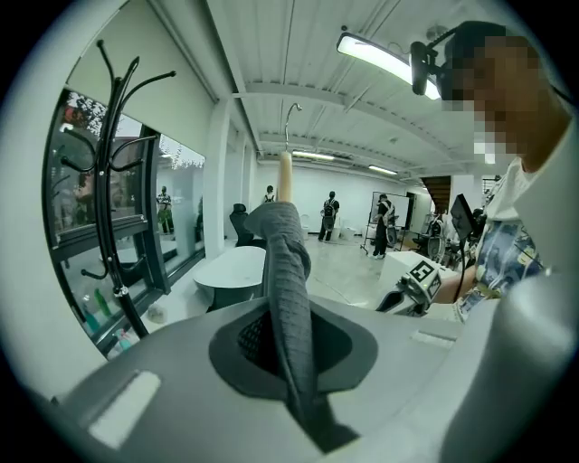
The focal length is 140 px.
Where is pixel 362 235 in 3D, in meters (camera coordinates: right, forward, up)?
(2.864, 5.017, -0.254)

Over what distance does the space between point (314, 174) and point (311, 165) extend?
0.366 m

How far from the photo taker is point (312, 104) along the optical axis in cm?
175.1

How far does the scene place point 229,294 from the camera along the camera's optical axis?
97.6cm

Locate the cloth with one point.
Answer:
(290,297)

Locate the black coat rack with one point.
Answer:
(104,181)

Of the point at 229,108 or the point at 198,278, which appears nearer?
the point at 198,278

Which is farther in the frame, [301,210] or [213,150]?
[301,210]

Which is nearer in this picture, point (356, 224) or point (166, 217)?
point (166, 217)

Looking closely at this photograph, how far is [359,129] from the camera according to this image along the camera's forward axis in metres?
2.306

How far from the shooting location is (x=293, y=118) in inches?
88.41

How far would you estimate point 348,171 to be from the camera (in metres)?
4.372

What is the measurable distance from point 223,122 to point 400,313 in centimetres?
216.6

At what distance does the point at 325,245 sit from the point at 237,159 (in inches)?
126.35

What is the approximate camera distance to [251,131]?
2.711m

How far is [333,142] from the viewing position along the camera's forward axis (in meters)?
3.116

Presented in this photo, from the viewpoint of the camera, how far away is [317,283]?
6.766 ft

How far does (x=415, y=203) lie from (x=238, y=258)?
696.6 cm

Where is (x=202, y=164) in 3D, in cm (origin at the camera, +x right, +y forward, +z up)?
(-110.7, 144.9, 82.3)
